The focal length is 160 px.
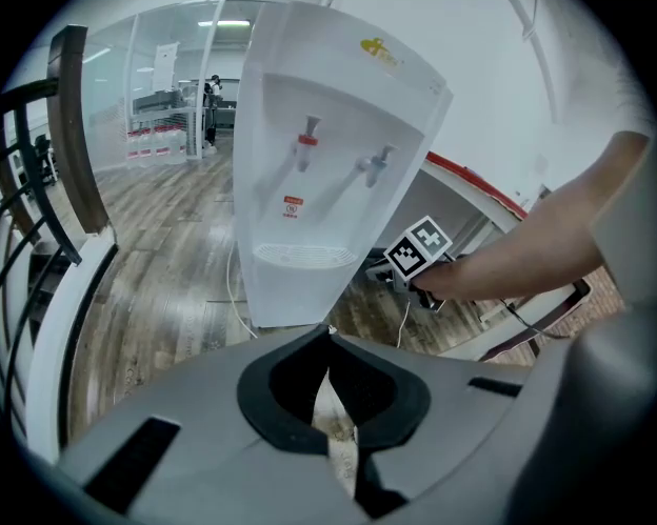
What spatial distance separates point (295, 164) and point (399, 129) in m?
0.169

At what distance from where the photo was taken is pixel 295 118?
155 mm

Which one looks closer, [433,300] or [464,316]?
[433,300]

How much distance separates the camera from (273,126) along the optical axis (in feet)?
0.518

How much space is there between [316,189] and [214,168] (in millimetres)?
2151

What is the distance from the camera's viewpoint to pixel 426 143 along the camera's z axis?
0.655ft

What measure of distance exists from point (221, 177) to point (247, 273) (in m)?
1.751

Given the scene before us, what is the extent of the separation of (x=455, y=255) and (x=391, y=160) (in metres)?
1.892

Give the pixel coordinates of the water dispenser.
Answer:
[327,130]

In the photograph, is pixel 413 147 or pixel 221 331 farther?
pixel 221 331

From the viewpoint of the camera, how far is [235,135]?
150 mm

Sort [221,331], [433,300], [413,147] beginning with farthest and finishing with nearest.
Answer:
[221,331], [433,300], [413,147]

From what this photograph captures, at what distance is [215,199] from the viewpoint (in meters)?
1.117

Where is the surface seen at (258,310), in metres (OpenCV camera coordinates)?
(-0.234, 0.163, 0.492)

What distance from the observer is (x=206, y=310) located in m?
0.579

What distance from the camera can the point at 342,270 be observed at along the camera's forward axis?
0.393 meters

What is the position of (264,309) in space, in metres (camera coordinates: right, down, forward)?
(-0.213, 0.159, 0.496)

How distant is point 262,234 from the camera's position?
301 mm
